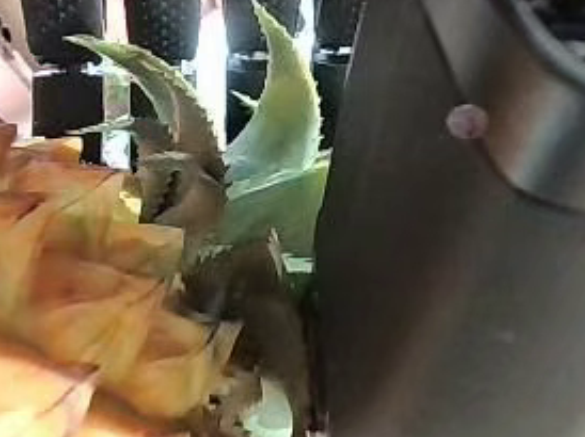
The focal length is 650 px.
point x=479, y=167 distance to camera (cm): 6.3
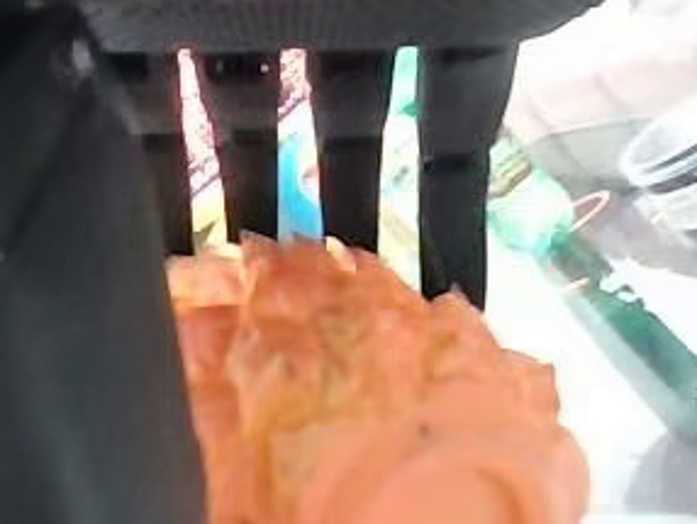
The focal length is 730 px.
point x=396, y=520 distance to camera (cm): 9.4
